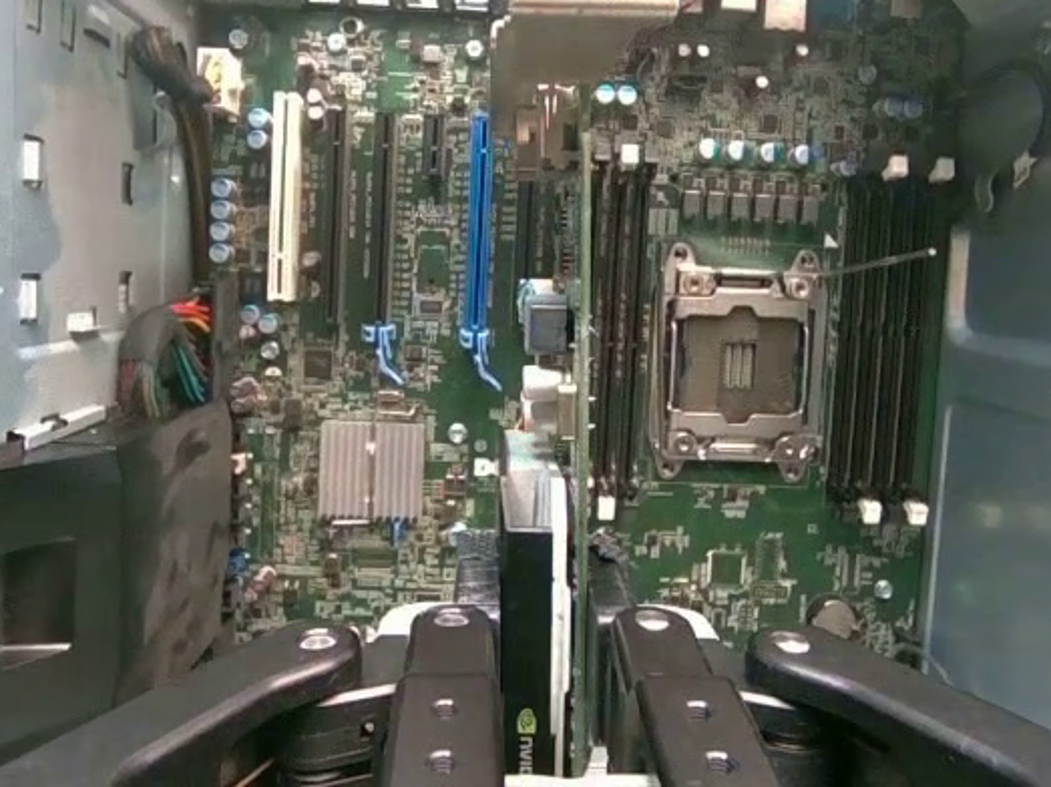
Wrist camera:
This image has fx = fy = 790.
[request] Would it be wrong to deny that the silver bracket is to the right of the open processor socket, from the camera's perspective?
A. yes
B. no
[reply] B
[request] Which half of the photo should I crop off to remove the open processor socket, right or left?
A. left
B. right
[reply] B
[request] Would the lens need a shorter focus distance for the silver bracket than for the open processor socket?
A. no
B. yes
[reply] B
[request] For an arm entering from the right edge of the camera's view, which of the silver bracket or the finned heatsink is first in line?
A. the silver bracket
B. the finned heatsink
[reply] A
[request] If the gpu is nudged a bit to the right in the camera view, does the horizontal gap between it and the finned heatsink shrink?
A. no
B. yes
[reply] A
